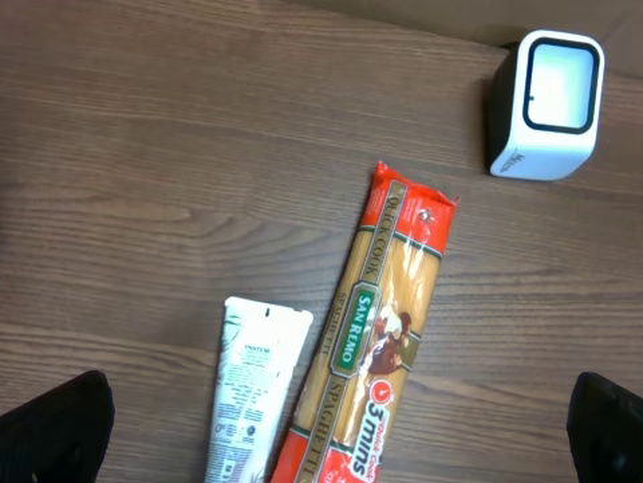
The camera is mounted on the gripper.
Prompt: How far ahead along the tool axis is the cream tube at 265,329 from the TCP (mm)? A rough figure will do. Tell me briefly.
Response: 229 millimeters ahead.

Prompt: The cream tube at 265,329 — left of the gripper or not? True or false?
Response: True

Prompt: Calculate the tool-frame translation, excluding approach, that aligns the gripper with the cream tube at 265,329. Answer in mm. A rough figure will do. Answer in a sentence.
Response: It's 59 millimeters left and 156 millimeters down in the gripper's frame.

